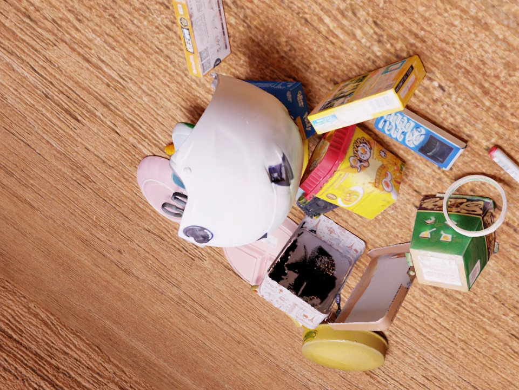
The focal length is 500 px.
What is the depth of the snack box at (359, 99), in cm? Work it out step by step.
Edge pixels: (307, 117), (425, 74)
Real span ≈ 16.3 cm
Span in the image = √((425 - 307)² + (117 - 74)²) = 126 px
Distance from the camera = focal length × real span / span in the image = 500 × 16.3 / 126 = 64.7 cm
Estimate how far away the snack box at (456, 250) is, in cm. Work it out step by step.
Edge pixels: (454, 194), (454, 290)
Real span ≈ 14.3 cm
Span in the image = 290 - 194 = 96 px
Distance from the camera = focal length × real span / span in the image = 500 × 14.3 / 96 = 74.5 cm
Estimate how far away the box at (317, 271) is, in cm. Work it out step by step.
Edge pixels: (275, 259), (404, 299)
Real span ≈ 23.5 cm
Span in the image = √((404 - 275)² + (299 - 259)²) = 135 px
Distance from the camera = focal length × real span / span in the image = 500 × 23.5 / 135 = 87.0 cm
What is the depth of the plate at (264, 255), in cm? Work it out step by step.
Edge pixels: (226, 258), (297, 225)
Real span ≈ 16.3 cm
Span in the image = √((297 - 226)² + (258 - 225)²) = 78 px
Distance from the camera = focal length × real span / span in the image = 500 × 16.3 / 78 = 104.5 cm
